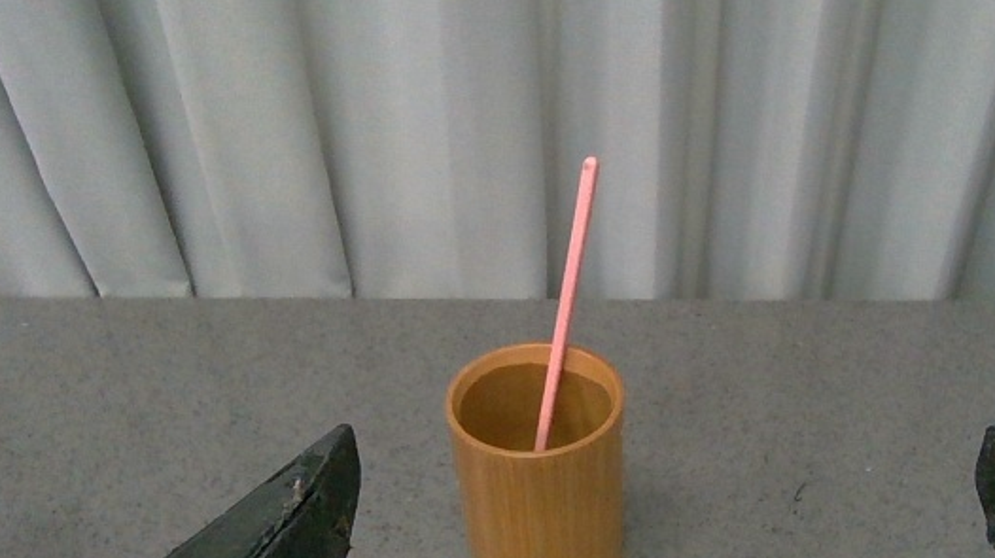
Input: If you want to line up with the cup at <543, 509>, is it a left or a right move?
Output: Left.
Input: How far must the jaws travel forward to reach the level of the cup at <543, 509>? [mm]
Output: Roughly 159 millimeters.
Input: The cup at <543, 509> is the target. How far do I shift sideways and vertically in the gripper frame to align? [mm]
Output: 30 millimeters to the left and 184 millimeters down.
